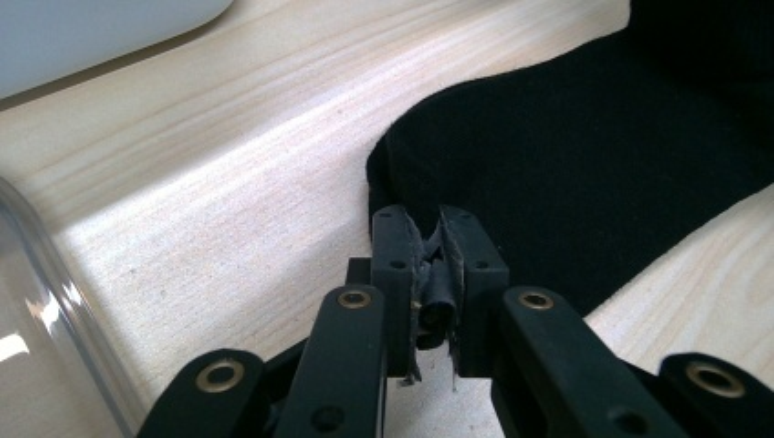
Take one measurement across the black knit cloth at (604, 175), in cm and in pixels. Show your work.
Physical size ~ 8.7 cm
Edge pixels: (550, 60), (646, 265)
Apparent size = sqrt((646 - 550)**2 + (265 - 60)**2) = 226 px
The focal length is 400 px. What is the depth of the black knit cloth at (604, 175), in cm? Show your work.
Depth = focal length * physical size / apparent size = 400 * 8.7 / 226 = 15.4 cm
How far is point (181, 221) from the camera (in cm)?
11.2
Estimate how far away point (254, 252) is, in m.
0.112
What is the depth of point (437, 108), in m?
0.129
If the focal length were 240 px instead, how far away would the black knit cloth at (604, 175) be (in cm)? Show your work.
Depth = focal length * physical size / apparent size = 240 * 8.7 / 226 = 9.2 cm
